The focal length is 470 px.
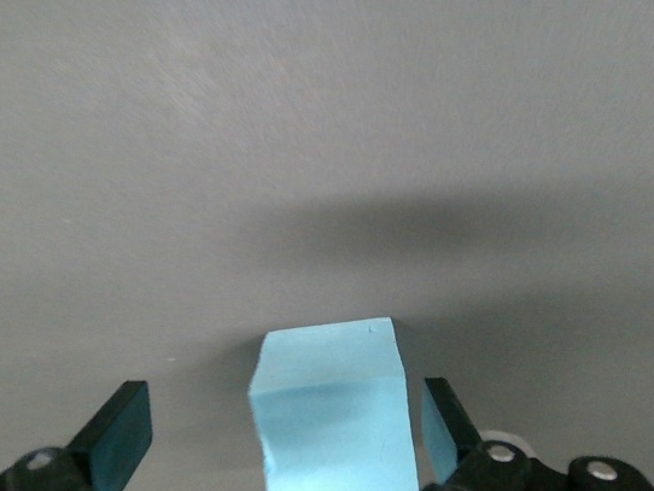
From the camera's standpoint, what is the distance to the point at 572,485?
0.101 metres

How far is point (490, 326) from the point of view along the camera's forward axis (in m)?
0.229

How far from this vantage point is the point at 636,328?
8.99 inches

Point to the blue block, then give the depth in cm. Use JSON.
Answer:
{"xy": [333, 421], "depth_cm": 17.4}

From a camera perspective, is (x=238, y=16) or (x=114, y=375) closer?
(x=238, y=16)

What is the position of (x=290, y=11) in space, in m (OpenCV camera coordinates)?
(-0.016, -0.103, 0.201)

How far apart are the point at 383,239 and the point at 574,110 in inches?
4.06

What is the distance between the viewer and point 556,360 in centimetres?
23.2

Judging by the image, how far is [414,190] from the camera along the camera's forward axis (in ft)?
0.710

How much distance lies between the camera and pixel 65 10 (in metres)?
0.202

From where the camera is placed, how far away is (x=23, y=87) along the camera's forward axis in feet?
0.686

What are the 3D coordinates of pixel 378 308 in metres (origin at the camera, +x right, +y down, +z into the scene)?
(0.025, 0.030, 0.228)

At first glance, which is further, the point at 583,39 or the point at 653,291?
the point at 653,291

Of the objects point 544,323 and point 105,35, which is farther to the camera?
point 544,323

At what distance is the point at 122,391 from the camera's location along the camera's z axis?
0.460 feet

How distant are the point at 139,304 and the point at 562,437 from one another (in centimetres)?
22.3

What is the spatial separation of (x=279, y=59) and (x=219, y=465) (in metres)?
0.206

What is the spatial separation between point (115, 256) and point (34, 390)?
87 mm
